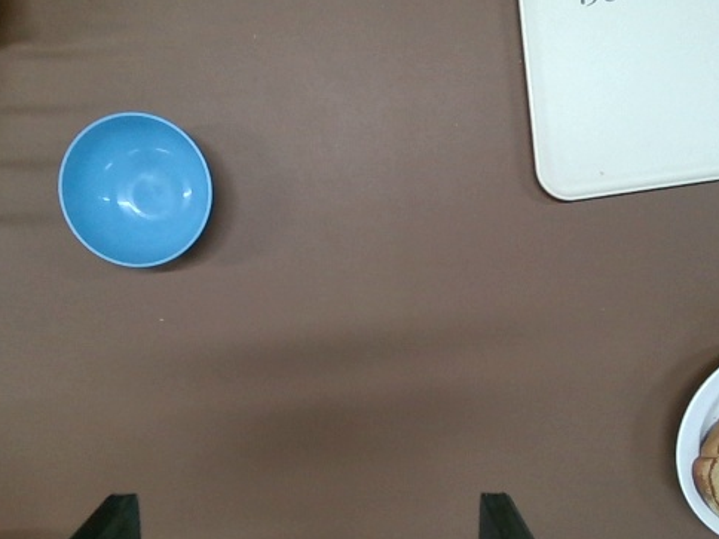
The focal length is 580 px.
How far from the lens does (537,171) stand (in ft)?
1.853

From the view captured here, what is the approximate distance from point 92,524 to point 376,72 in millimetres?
499

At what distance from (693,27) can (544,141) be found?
0.175m

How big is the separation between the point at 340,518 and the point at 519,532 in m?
0.508

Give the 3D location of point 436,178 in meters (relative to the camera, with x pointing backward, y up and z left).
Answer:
(-0.564, 0.088, -0.074)

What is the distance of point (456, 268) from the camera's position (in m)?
0.572

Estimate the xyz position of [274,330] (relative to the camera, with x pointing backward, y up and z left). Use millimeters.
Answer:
(-572, -61, 86)

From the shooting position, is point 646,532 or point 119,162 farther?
point 646,532

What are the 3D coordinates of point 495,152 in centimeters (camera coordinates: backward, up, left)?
(-56.4, 11.3, -13.1)

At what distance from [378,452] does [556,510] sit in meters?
0.198

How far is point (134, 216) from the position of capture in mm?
550

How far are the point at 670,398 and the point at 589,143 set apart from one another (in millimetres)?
274

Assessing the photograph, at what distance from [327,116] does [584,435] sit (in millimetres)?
414

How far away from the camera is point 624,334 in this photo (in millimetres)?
582

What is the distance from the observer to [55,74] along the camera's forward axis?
0.546 meters

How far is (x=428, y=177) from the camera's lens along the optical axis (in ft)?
1.851

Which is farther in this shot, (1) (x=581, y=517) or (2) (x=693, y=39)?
(1) (x=581, y=517)

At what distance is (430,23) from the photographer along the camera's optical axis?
1.814ft

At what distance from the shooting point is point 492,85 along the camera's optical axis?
559 mm

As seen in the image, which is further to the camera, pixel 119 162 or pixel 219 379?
pixel 219 379

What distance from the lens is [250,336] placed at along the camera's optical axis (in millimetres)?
571
